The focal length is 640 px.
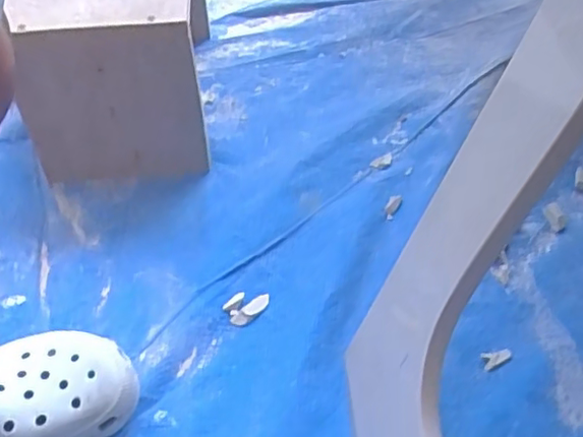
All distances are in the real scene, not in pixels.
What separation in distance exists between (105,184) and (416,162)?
1.280ft

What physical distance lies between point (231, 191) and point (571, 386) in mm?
426

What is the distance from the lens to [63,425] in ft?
1.762

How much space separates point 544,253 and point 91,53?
0.542 meters

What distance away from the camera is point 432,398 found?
430mm

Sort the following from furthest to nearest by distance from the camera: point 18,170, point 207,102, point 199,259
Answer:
1. point 207,102
2. point 18,170
3. point 199,259

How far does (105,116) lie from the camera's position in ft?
2.379

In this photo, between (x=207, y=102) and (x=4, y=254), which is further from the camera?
(x=207, y=102)

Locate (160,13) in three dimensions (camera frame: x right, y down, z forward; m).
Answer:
(-0.136, -0.212, 0.666)

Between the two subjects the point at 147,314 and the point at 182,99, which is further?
the point at 182,99

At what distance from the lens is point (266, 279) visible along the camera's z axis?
68.4cm

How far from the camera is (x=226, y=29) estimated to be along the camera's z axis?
3.456 ft

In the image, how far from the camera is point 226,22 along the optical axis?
1.065 metres

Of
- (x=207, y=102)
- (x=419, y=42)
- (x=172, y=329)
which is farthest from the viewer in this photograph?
(x=419, y=42)

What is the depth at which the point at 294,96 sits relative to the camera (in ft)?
3.053

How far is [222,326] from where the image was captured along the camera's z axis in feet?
2.133

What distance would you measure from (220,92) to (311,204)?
0.883 ft

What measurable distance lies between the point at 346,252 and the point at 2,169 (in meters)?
0.432

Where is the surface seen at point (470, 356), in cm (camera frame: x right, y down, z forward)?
(17.8, 13.7, 63.2)

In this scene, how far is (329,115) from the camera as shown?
0.905 m

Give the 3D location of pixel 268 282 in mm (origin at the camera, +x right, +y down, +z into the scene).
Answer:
(-25, 68, 683)

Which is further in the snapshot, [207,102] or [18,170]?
[207,102]

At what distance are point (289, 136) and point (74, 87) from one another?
0.281 m
